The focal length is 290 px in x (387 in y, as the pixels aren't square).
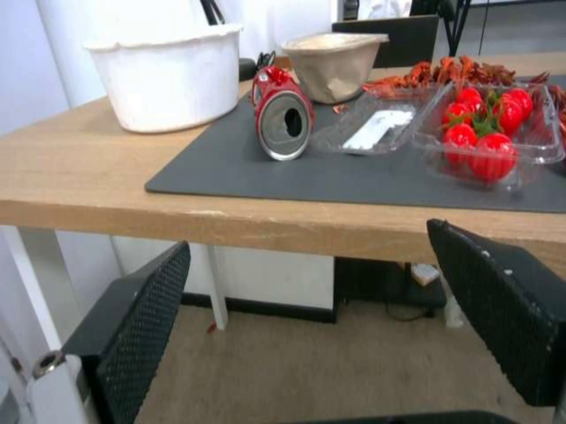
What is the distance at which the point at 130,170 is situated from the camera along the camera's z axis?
0.32m

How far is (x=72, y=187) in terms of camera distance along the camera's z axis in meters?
0.30

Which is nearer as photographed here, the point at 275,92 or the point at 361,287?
the point at 275,92

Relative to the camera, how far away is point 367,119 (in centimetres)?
36.0

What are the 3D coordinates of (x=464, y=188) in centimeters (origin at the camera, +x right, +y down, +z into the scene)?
(14.7, -1.6, 22.9)

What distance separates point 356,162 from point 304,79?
19.3cm

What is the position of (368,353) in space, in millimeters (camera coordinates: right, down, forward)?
(312, 377, 1036)

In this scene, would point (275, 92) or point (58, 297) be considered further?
point (58, 297)

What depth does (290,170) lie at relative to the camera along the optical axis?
282 mm

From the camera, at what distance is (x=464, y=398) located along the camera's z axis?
35.26 inches

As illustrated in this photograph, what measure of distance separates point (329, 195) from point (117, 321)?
0.19 meters

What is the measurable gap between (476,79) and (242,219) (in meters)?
0.39

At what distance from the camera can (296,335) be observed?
3.677 ft

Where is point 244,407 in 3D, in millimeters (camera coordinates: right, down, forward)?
(-122, 472, 936)

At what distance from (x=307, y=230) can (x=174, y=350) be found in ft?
3.55

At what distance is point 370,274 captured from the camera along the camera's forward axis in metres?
1.24

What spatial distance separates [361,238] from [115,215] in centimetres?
21.6

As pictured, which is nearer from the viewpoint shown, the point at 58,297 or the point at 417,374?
the point at 58,297

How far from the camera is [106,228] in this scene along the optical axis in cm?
26.8

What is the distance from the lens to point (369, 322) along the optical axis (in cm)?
113.5

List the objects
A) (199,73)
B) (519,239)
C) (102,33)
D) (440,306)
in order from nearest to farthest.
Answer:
(519,239) → (199,73) → (102,33) → (440,306)

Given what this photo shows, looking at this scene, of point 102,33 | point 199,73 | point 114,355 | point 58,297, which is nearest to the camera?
point 114,355

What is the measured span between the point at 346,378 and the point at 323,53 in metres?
0.84
